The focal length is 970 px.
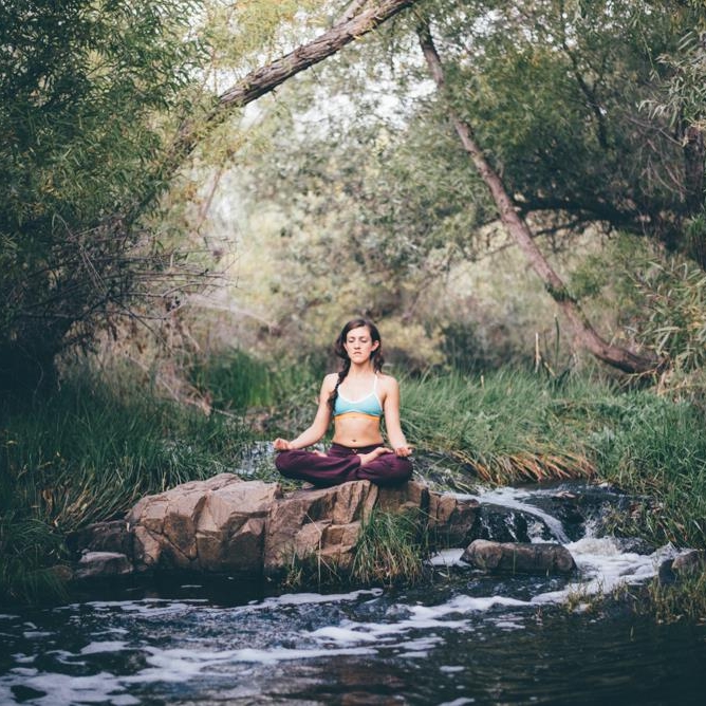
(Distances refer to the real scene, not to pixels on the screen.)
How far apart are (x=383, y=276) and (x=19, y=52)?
8.24m

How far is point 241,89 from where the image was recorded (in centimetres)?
930

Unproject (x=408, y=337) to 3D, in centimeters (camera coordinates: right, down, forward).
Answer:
(84, -23, 1471)

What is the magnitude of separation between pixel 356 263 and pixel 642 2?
21.4 ft

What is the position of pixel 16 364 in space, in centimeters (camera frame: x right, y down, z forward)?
(-305, 10, 878)

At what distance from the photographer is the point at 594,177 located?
481 inches

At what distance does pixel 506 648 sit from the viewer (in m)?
5.01

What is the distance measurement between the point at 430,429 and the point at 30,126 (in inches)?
195

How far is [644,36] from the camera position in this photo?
34.4 feet

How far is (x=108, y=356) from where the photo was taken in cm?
1020

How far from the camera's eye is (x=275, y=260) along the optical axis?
1551 cm

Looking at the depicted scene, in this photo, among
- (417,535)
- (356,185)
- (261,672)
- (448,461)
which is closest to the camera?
(261,672)

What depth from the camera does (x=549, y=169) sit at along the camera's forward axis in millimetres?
12422

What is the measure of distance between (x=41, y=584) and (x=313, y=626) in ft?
6.08

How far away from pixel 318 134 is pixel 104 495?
864cm

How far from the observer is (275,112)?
34.9 feet

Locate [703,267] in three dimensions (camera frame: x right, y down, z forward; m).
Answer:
(3.63, -0.88, 10.04)

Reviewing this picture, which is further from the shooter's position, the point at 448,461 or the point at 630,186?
the point at 630,186

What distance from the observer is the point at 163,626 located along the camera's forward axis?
5.51m

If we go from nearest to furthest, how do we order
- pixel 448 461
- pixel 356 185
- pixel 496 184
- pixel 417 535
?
1. pixel 417 535
2. pixel 448 461
3. pixel 496 184
4. pixel 356 185

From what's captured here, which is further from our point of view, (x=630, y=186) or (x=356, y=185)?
(x=356, y=185)

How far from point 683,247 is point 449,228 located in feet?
10.6
